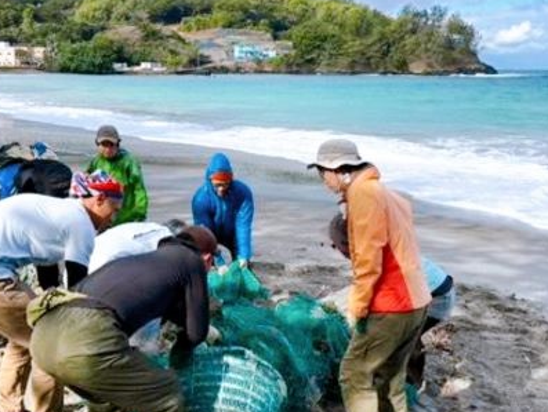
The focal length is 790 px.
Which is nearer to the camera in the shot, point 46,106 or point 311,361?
point 311,361

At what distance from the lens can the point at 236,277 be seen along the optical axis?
18.0 feet

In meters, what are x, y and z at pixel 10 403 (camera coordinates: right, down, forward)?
(-1.54, 1.15, 4.48)

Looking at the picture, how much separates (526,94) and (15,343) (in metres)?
58.5

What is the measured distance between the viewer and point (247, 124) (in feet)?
95.4

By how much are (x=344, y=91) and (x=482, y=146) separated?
140ft

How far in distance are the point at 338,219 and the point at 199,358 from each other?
3.96ft

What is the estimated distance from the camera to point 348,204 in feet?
13.1

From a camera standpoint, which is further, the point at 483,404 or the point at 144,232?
the point at 483,404

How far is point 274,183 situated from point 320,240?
15.9 feet

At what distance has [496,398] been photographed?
5.35 metres

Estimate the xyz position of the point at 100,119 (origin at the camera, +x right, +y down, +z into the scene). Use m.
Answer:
(-6.66, -3.33, 29.90)

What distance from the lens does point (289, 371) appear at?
4406 millimetres

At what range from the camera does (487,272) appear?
878cm

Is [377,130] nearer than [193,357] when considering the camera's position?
No

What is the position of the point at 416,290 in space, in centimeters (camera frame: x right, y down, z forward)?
(73, 43, 410)

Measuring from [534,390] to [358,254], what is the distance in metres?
2.32

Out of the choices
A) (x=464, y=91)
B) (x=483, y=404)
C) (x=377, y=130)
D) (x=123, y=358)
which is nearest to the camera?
(x=123, y=358)

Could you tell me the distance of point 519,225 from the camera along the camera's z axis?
11335 mm

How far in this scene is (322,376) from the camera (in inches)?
190

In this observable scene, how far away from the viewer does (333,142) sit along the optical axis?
4143mm

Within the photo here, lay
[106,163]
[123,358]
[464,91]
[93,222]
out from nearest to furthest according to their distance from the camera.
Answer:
[123,358] < [93,222] < [106,163] < [464,91]

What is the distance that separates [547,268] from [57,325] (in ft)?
22.7
